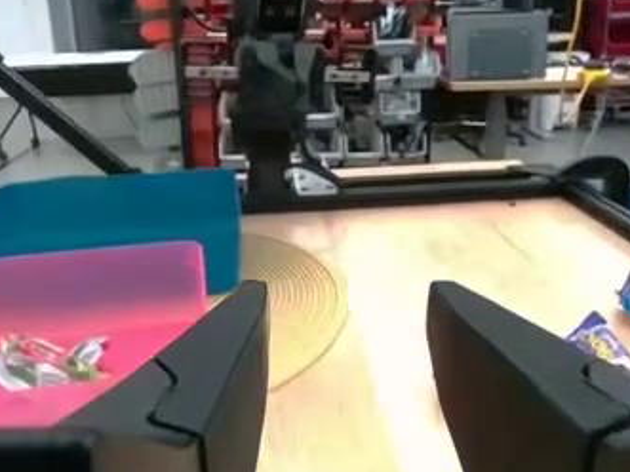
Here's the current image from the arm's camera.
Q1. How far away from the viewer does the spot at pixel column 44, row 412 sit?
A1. 29.6 cm.

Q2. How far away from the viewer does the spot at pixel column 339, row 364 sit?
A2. 43.4 cm.

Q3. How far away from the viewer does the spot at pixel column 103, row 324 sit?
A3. 49.0 cm.

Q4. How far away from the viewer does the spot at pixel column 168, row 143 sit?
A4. 246.5 cm.

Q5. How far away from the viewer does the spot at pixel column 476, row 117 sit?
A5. 239.3 cm.

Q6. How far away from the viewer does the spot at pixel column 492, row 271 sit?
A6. 56.2 cm.

